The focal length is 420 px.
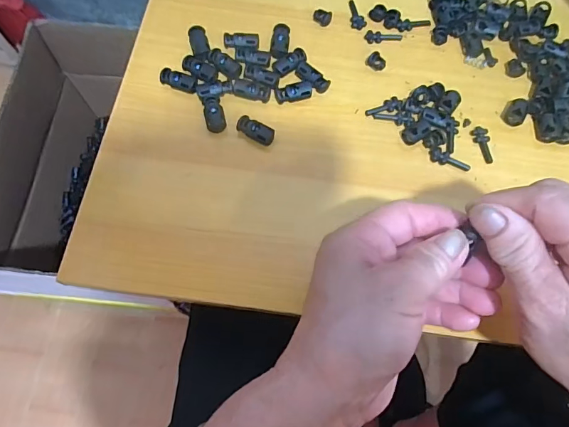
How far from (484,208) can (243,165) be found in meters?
0.167

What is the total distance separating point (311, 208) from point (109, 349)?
606mm

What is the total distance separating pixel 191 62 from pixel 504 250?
255 millimetres

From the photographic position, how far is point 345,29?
13.49 inches

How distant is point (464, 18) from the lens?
34.0cm

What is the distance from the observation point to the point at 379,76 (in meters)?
0.327

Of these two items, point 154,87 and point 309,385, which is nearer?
point 309,385

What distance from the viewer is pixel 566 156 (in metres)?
0.307

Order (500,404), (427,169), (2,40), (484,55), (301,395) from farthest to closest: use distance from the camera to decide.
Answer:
1. (2,40)
2. (500,404)
3. (484,55)
4. (427,169)
5. (301,395)

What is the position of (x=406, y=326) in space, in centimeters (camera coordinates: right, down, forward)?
(5.2, 4.8, 17.5)

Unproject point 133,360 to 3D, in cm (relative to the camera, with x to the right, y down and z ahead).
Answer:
(-26.5, 25.8, 74.7)

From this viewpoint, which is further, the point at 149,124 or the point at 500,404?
the point at 500,404

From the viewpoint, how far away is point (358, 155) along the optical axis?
30.4cm

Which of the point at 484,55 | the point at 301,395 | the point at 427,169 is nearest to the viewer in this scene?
the point at 301,395

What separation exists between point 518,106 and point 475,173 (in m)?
0.064

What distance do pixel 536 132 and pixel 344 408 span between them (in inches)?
10.22

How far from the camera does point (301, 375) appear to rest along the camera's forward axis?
176mm

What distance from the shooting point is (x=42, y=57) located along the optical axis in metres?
0.649

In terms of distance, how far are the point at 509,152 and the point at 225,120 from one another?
0.213 m

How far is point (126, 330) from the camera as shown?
74.8 centimetres

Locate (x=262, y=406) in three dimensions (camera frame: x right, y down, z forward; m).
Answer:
(-0.009, 0.081, 0.177)

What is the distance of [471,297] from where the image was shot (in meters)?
0.220

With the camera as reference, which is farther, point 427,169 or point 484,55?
point 484,55
